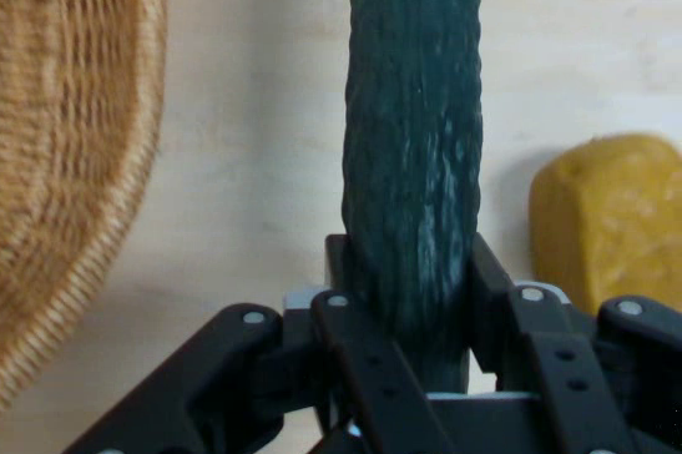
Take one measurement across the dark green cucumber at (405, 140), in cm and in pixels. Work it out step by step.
True span: about 3.1 cm
Edge pixels: (346, 140), (482, 142)
Span in the image = sqrt((482 - 346)^2 + (142 - 140)^2) = 136 px
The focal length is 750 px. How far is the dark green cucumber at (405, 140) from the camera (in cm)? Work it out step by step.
Distance = focal length * true span / span in the image = 750 * 3.1 / 136 = 17.1 cm
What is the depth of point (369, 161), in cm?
17.0
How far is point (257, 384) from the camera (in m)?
0.142
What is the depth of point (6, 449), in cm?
25.9
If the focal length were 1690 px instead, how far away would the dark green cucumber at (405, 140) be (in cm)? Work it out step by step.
Distance = focal length * true span / span in the image = 1690 * 3.1 / 136 = 38.5 cm
